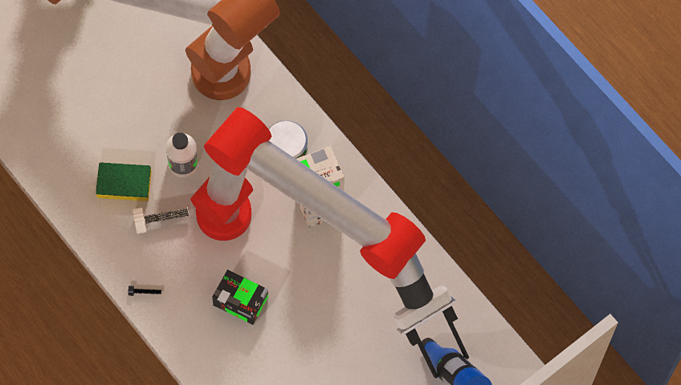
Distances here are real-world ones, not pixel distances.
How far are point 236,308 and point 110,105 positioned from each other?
0.510 m

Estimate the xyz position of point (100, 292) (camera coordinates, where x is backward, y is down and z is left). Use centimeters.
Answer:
(-486.1, 22.0, 52.7)

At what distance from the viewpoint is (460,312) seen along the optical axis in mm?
4213

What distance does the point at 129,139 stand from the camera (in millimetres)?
4334

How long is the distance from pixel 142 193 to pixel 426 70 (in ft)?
2.542

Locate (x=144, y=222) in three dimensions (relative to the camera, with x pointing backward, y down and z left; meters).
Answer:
(-4.239, 0.058, 0.375)

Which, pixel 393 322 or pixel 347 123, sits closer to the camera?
pixel 393 322

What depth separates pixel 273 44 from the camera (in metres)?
5.088

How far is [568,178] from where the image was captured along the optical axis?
4410mm

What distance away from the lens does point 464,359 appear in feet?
13.242

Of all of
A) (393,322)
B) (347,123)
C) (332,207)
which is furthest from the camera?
(347,123)

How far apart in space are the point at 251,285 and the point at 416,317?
1.161 ft

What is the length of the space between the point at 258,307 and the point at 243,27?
1.806ft

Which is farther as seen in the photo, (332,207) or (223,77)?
(223,77)

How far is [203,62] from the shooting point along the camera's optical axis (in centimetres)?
424.4

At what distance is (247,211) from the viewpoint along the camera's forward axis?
4245 millimetres

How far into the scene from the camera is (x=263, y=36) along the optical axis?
5.095m
